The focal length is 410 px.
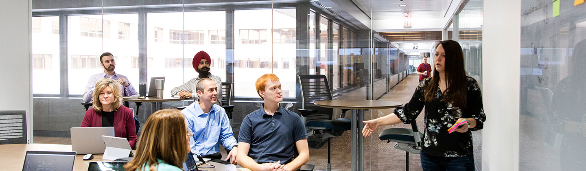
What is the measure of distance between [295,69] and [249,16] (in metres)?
1.05

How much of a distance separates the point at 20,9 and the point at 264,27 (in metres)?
3.46

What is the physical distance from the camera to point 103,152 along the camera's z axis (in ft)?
8.79

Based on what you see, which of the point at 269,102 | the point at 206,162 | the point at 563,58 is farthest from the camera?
the point at 269,102

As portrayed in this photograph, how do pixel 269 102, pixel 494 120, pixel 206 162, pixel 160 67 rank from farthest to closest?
1. pixel 160 67
2. pixel 494 120
3. pixel 269 102
4. pixel 206 162

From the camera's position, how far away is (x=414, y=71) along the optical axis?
5.30 m

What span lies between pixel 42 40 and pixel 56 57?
331 millimetres

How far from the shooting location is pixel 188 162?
1.89 meters

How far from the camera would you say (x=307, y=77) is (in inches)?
222

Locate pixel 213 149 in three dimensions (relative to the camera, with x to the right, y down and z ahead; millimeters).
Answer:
(-623, 500, 3221)

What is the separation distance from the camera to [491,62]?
12.3ft

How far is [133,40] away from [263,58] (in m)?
2.14

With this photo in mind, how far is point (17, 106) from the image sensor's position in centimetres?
603

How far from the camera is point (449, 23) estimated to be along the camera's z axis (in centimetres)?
513

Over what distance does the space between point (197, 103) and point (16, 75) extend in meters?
4.29

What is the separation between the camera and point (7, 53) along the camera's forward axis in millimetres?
5805

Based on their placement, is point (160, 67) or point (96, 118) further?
point (160, 67)

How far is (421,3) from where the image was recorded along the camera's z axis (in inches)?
207

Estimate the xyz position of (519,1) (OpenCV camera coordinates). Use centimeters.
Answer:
(148, -55, 271)

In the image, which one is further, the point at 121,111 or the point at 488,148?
the point at 488,148

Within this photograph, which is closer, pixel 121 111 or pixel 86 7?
pixel 121 111

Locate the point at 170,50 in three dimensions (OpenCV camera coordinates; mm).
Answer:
(-1885, -543, 6371)

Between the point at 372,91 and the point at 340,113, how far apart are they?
523 millimetres
